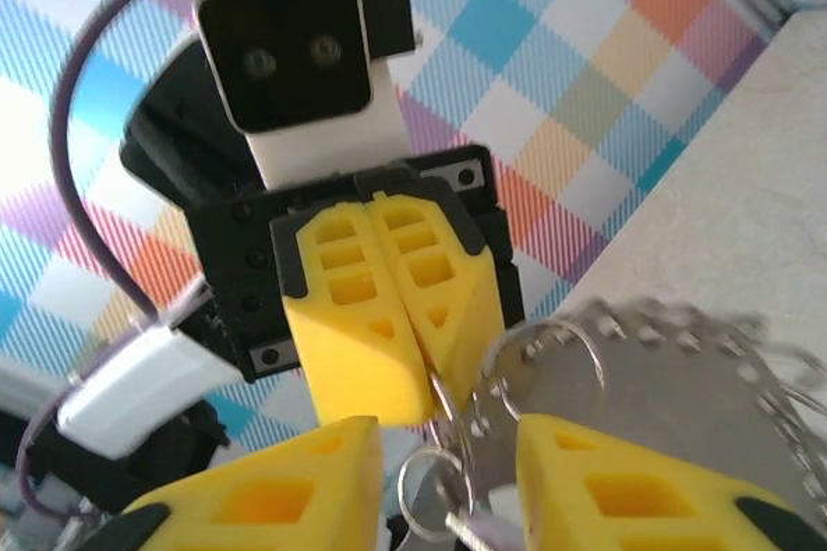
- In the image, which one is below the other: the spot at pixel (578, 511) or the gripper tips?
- the spot at pixel (578, 511)
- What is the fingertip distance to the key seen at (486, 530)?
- 2.5 centimetres
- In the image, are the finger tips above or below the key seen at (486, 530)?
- above
